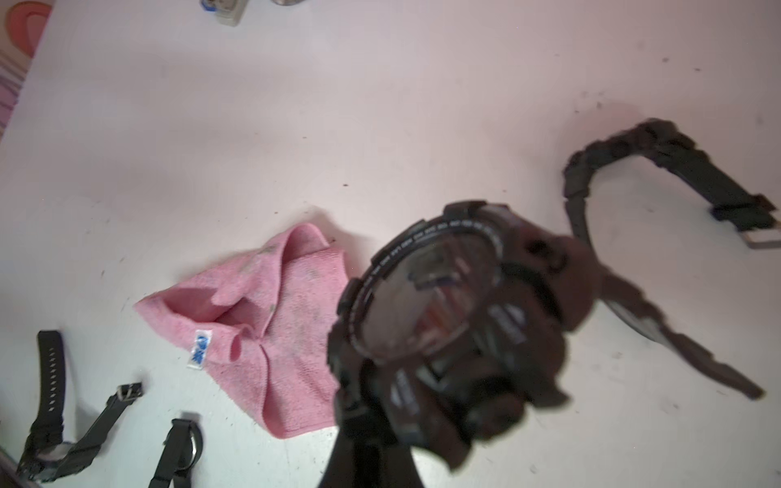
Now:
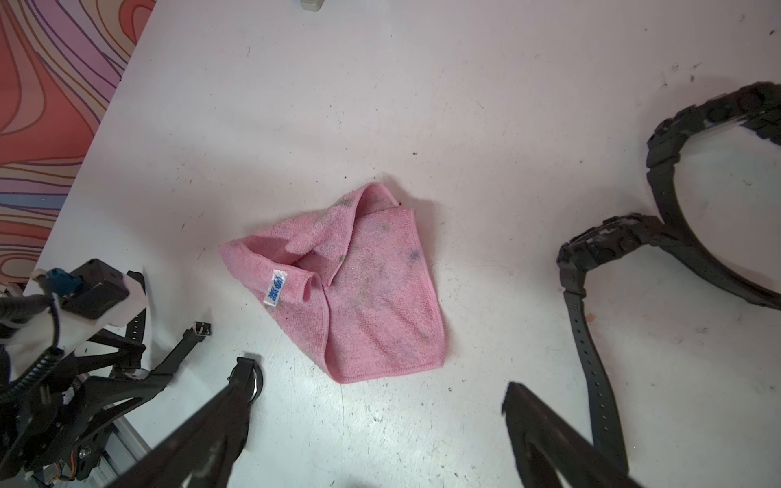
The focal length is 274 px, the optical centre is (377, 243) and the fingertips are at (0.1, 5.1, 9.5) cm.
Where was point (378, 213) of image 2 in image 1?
[307, 257]
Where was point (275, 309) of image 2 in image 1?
[207, 365]
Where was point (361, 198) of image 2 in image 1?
[286, 243]
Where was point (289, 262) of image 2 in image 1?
[214, 317]
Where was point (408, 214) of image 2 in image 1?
[336, 258]
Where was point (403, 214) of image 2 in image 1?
[332, 258]
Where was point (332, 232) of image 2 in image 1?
[260, 280]
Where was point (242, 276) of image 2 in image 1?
[165, 334]
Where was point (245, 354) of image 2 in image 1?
[182, 413]
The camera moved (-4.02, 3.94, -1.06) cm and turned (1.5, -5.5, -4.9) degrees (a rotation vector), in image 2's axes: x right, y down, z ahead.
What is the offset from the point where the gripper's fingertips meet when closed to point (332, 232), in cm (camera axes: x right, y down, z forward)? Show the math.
Match in image 1: (260, 280)
Lens distortion: small
Corrected for the turn = (260, 280) rotated by (-1.5, 5.5, 4.9) degrees = (287, 277)
Shift in x = 287 - 332 = -45 px
Pixels from centre = 287 - 377 = -90 px
Depth = (focal length * move right - pixels from centre * move ahead) / shift = (274 * (-4.02) - (-90) * (-1.06)) / (-45) = (-1101.48 - 95.4) / (-45) = -1196.88 / (-45) = 26.6 cm
Right of the camera = (x - centre x) * depth / focal length = (332 - 377) * 26.6 / 274 = -4.4 cm
Down from the camera = (y - centre y) * depth / focal length = (232 - 243) * 26.6 / 274 = -1.1 cm
From the fingertips = (right, down, depth) - fingertips = (-4.4, -1.1, 26.6) - (0.1, 5.1, 9.5) = (-4.5, -6.2, 17.1) cm
If I closed now, would that point be between the fingertips? no
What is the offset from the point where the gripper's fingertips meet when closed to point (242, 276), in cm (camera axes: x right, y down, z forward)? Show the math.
Match in image 1: (165, 334)
Lens distortion: small
Corrected for the turn = (165, 334) rotated by (-1.5, 5.5, 4.9) degrees = (196, 319)
Shift in x = 196 - 242 = -46 px
Pixels from centre = 196 - 377 = -181 px
Depth = (focal length * move right - pixels from centre * move ahead) / shift = (274 * (-4.02) - (-181) * (-1.06)) / (-46) = (-1101.48 - 191.86) / (-46) = -1293.34 / (-46) = 28.1 cm
Right of the camera: about -13.8 cm
Down from the camera: about 3.1 cm
From the fingertips = (right, down, depth) - fingertips = (-13.8, 3.1, 28.1) - (0.1, 5.1, 9.5) = (-13.9, -2.0, 18.6) cm
If I closed now, would that point be between the fingertips? no
